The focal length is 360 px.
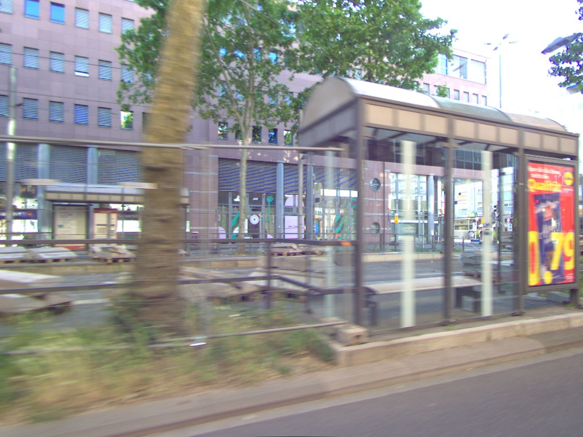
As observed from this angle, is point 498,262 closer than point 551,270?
No

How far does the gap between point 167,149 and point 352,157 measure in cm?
190

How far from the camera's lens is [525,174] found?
4979 mm

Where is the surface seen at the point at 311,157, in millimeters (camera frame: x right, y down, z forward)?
(209, -604, 3678)

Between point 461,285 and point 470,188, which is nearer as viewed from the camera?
point 461,285

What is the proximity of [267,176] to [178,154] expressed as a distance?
86.8 ft

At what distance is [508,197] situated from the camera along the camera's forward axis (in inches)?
195

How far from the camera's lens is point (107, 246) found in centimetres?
1230

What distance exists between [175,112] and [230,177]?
998 inches

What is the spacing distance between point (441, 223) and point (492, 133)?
4.71 ft

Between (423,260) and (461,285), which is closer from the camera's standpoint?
(461,285)

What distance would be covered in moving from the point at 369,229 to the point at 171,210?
31373 mm

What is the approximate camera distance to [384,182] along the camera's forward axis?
113 feet

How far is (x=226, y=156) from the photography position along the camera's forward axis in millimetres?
28536

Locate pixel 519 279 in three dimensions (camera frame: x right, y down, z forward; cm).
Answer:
(310, 80, 484)

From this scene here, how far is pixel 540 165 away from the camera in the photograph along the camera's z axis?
5.14 m

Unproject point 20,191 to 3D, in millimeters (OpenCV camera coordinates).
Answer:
(-17441, -1674, 23346)

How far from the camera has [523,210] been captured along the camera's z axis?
16.1ft

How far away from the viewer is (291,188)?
101ft

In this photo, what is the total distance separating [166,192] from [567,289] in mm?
5997

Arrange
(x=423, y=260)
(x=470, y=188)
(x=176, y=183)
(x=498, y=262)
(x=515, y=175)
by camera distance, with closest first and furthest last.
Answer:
(x=176, y=183) → (x=515, y=175) → (x=498, y=262) → (x=423, y=260) → (x=470, y=188)

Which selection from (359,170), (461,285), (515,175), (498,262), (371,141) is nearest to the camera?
(359,170)

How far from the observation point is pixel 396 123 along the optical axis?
409cm
